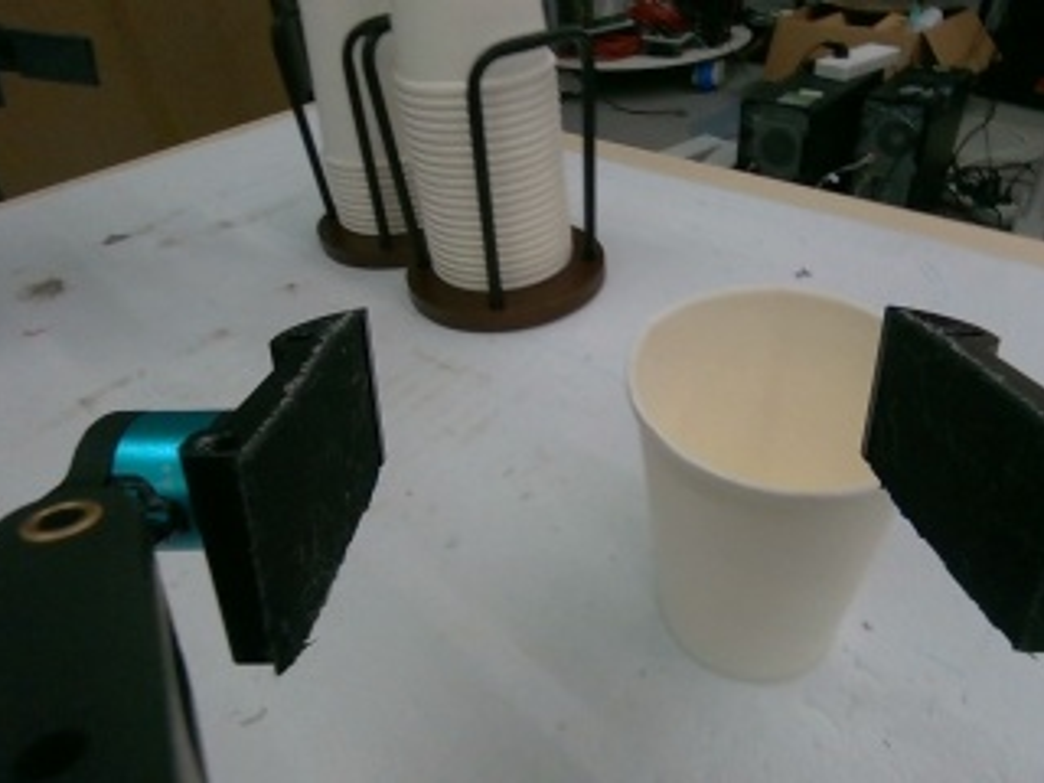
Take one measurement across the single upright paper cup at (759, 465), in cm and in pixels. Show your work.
Physical size ~ 10.7 cm
Edges: (747, 293), (774, 680)
Size in the image = sqrt((774 - 747)**2 + (680 - 293)**2) = 388 px
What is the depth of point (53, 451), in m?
0.30
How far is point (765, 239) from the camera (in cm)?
40.7
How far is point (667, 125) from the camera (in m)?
2.44
